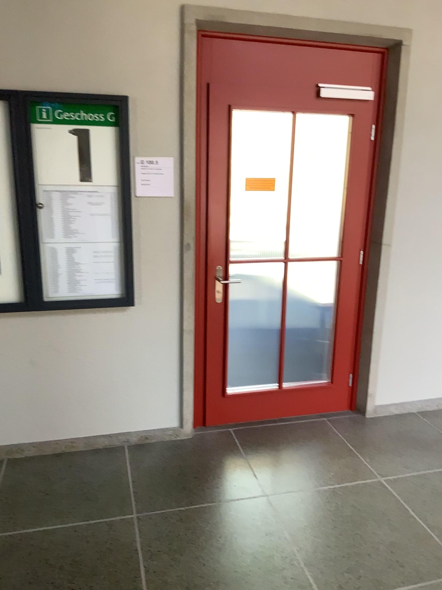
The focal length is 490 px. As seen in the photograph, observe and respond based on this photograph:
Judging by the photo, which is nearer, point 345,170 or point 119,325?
point 119,325

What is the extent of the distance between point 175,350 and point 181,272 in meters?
0.49

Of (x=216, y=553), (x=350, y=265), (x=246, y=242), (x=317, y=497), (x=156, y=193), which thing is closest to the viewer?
(x=216, y=553)

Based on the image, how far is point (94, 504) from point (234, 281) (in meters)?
1.45

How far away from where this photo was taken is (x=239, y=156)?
287cm

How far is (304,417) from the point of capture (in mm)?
3361

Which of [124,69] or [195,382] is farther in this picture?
[195,382]

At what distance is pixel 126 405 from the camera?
9.82 feet

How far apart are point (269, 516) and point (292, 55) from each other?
2.50m

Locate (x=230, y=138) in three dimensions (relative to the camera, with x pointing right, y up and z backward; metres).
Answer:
(0.06, 0.87, -2.83)

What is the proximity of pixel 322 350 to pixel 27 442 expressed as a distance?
1.96 m

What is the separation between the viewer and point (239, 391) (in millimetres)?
3215

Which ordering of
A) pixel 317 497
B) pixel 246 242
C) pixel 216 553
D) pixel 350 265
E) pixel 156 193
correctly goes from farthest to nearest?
pixel 350 265 → pixel 246 242 → pixel 156 193 → pixel 317 497 → pixel 216 553

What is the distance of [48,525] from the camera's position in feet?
7.56

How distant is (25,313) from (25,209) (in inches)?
22.4

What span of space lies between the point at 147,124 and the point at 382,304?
1.90 meters

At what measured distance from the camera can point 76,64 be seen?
249 cm

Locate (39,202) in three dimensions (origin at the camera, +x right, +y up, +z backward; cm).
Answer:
(-96, 45, -259)

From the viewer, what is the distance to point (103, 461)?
280 centimetres

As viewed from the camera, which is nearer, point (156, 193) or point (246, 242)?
point (156, 193)

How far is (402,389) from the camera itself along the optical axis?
3.49 meters

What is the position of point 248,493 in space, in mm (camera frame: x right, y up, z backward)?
(149, -1069, -2566)

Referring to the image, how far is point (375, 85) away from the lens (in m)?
3.01
